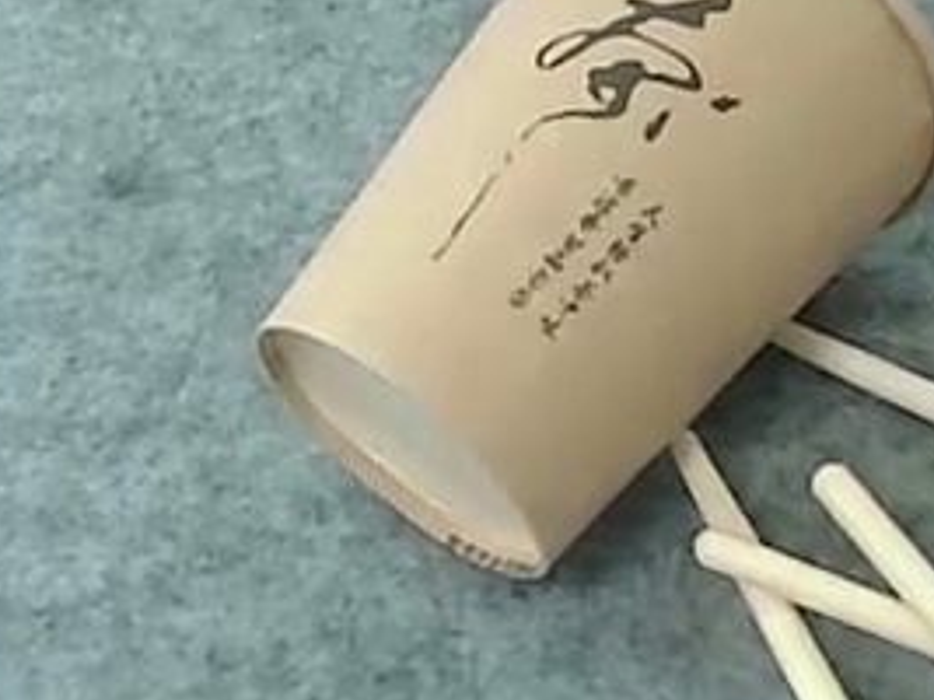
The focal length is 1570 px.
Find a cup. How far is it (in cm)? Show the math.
Pixel: (613, 201)
Edges: (455, 58), (753, 353)
Size in pixels = √((753 − 455)² + (353 − 58)²) = 419 px
Actual size ≈ 5.4 cm
Depth = focal length × actual size / size in pixels = 1570 × 5.4 / 419 = 20.2 cm
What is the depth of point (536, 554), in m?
0.200
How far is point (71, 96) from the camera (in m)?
0.295
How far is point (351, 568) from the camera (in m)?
0.229
